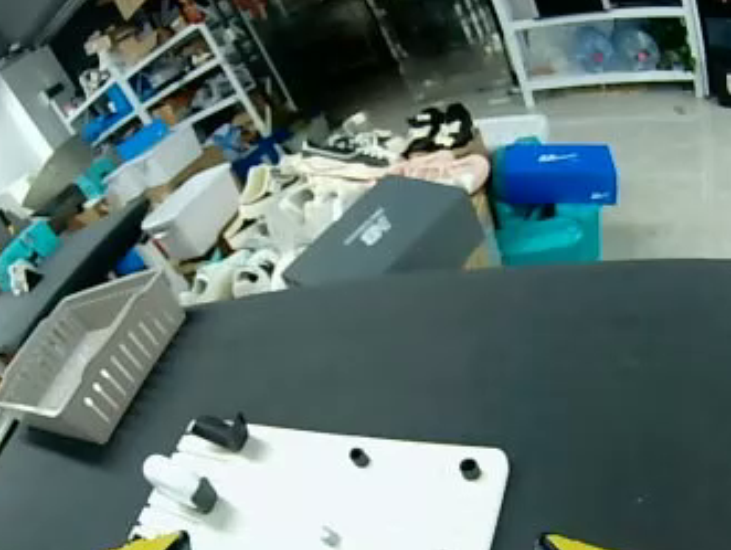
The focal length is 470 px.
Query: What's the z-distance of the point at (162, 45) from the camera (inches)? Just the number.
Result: 125.7
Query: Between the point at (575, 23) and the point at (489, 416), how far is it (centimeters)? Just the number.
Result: 302.6
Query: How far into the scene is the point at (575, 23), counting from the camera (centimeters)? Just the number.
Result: 244.5
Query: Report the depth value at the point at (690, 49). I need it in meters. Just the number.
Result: 2.099
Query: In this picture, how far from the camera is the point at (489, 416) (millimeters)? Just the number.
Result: 301
